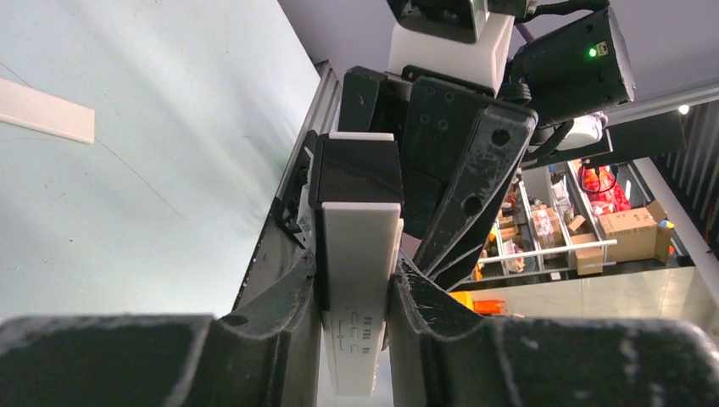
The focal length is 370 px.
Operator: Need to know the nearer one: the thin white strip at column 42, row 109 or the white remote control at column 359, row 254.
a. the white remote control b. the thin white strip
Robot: a. the white remote control
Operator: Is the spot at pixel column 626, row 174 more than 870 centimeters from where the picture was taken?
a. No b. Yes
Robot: a. No
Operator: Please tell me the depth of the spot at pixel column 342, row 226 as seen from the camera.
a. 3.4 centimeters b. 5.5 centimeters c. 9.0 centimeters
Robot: c. 9.0 centimeters
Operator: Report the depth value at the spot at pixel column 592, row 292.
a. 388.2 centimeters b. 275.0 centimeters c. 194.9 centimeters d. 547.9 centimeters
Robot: a. 388.2 centimeters
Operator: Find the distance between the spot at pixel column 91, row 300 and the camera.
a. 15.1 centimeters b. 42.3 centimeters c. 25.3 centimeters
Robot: c. 25.3 centimeters
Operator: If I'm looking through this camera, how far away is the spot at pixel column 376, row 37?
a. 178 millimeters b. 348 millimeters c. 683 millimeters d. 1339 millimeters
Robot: c. 683 millimeters
